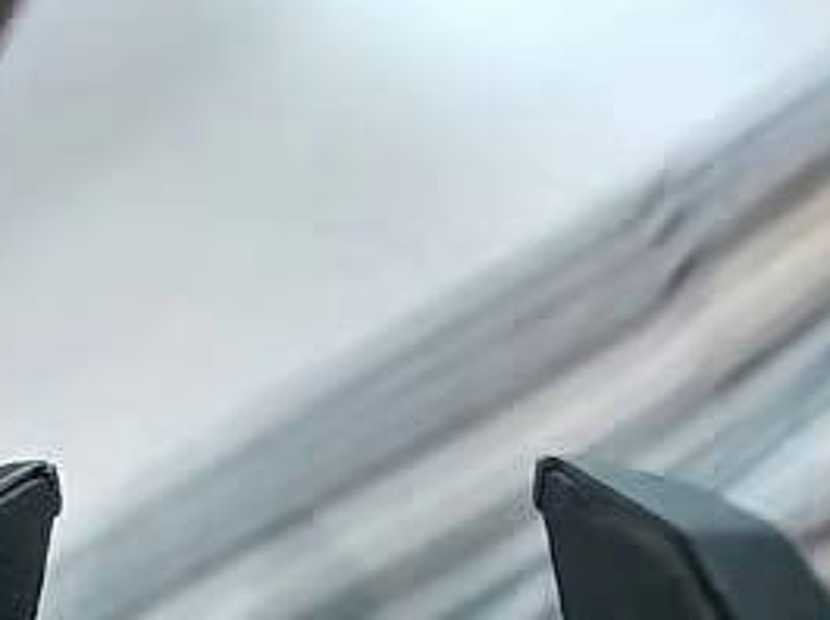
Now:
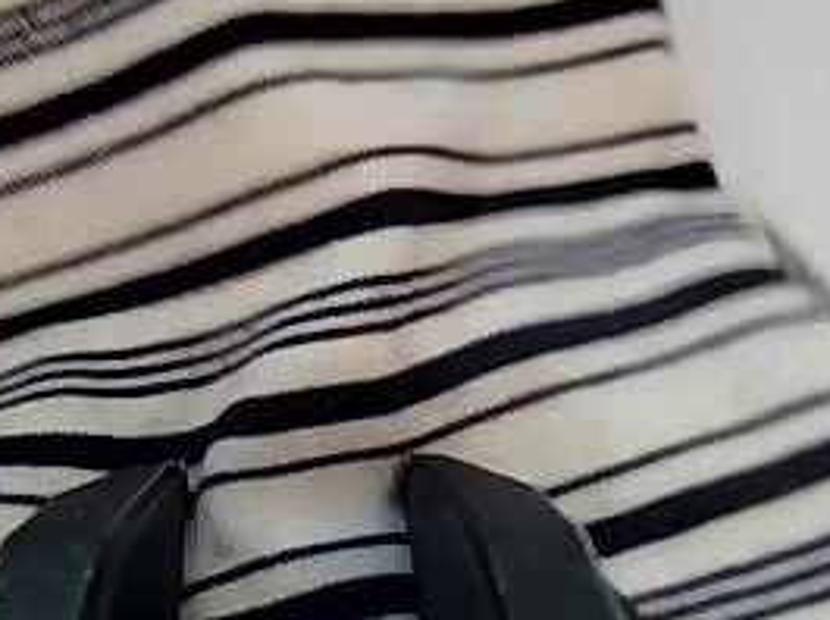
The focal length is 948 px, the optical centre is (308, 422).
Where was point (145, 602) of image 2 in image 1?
on the gripper
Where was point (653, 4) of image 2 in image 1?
out of view
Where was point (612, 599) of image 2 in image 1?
on the gripper
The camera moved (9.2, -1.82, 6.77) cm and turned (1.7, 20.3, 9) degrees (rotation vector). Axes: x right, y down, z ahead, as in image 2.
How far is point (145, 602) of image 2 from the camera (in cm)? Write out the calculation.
Same point in image 1: it moves with the camera, so can't triangulate
Depth ≈ 7.9 cm
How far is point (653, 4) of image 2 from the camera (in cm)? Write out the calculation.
Same point in image 1: out of view, so can't triangulate
Depth ≈ 12.9 cm
